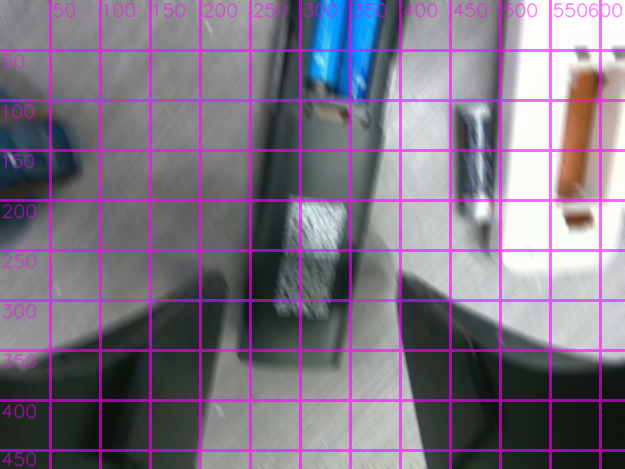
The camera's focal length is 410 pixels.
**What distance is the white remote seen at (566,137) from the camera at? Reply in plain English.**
From where the picture was taken, the white remote seen at (566,137) is about 14.6 centimetres away.

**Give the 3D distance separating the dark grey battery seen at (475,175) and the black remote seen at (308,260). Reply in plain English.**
The actual distance between the dark grey battery seen at (475,175) and the black remote seen at (308,260) is close to 6.8 centimetres.

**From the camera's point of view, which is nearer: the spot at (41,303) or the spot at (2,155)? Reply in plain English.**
For the spot at (41,303) versus the spot at (2,155), closer to the camera is the spot at (2,155).

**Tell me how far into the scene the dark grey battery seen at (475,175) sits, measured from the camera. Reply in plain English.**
In this image, the depth of the dark grey battery seen at (475,175) is roughly 14.6 centimetres.

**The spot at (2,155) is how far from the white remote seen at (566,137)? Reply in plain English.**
As the crow flies, the white remote seen at (566,137) to the spot at (2,155) is 16.8 centimetres.

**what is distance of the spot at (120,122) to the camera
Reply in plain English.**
In camera coordinates, the spot at (120,122) has a depth of 13.5 centimetres.

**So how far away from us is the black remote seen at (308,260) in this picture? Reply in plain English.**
The black remote seen at (308,260) sits 14.1 centimetres from the camera.

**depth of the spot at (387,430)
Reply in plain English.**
Seen from the camera, the spot at (387,430) lies at a depth of 18.0 centimetres.

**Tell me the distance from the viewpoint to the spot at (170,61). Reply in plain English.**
Measured from the camera, the spot at (170,61) is 13.2 centimetres away.

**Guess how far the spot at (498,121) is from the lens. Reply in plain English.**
From where the picture was taken, the spot at (498,121) is about 14.5 centimetres away.

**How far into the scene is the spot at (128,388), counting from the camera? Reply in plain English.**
The depth at the spot at (128,388) is 7.4 centimetres.

